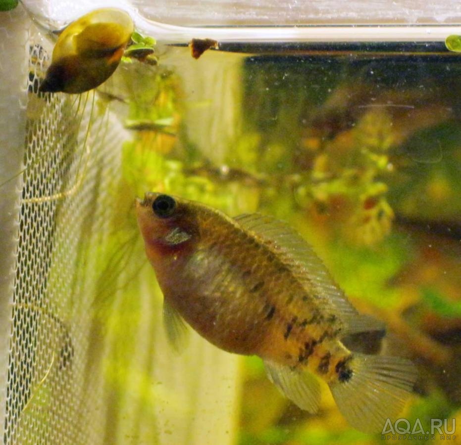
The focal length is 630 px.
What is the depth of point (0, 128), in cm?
7.2
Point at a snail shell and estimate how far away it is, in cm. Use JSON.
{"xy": [88, 51], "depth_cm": 7.4}
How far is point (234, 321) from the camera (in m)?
0.08
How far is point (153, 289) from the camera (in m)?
0.11
